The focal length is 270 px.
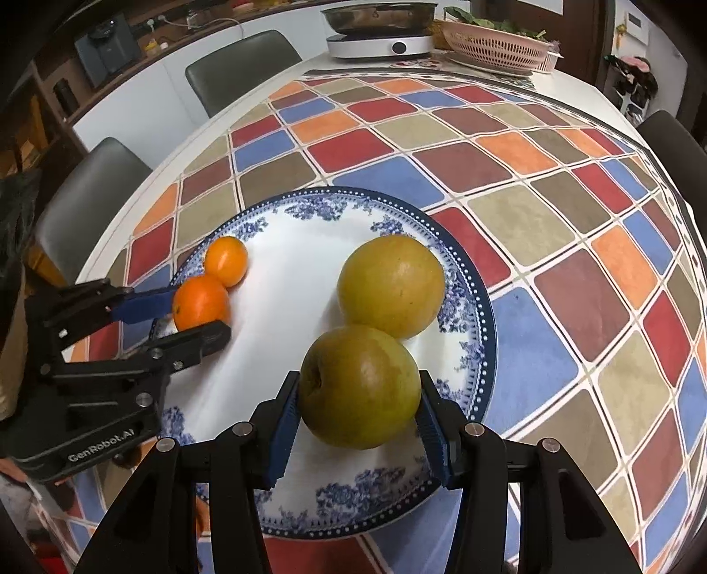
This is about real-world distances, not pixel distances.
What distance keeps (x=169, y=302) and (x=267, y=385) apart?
84 mm

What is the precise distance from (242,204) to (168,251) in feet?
0.284

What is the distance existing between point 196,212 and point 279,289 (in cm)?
15.4

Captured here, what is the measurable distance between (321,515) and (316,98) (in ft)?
1.514

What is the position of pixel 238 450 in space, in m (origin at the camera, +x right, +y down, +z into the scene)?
(-0.034, 0.041, 0.064)

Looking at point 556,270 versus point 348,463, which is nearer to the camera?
point 348,463

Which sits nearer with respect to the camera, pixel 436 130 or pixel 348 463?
pixel 348 463

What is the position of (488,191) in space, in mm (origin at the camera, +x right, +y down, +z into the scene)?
(103, -88, 183)

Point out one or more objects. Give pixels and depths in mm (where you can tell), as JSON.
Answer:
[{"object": "pink basket", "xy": [496, 44]}, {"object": "orange", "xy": [201, 303], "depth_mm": 130}, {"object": "pan", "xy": [379, 29]}, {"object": "blue-and-white plate", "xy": [473, 304], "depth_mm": 131}, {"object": "green-brown pear", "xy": [360, 392], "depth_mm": 82}]

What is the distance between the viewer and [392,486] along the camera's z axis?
100mm

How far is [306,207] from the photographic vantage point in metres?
0.183

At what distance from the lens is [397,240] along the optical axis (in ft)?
0.380

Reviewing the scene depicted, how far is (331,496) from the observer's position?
0.337 feet

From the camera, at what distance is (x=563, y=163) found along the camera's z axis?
0.195 meters

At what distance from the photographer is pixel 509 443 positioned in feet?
0.230

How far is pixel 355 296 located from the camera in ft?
0.369

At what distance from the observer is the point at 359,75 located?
13.94 inches

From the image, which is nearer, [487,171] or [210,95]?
[487,171]
